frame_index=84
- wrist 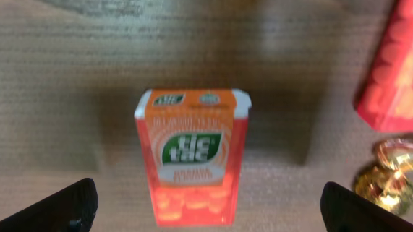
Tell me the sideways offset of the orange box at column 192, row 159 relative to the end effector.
Left by 0.4 cm.
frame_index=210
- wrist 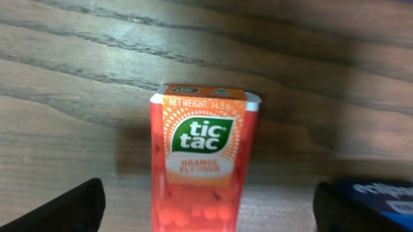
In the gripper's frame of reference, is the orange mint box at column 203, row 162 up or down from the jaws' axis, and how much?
Up by 2.0 cm.
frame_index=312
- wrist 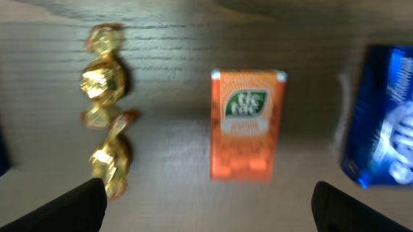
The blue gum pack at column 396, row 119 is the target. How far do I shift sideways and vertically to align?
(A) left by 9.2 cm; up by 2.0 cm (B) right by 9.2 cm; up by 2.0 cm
B
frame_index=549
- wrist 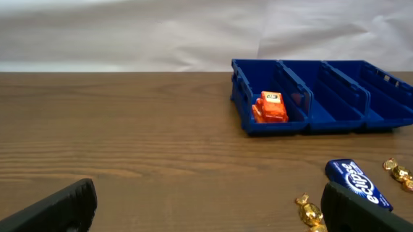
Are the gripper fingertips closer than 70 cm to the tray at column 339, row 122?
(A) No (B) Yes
B
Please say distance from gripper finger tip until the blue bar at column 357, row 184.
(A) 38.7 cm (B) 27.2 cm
B
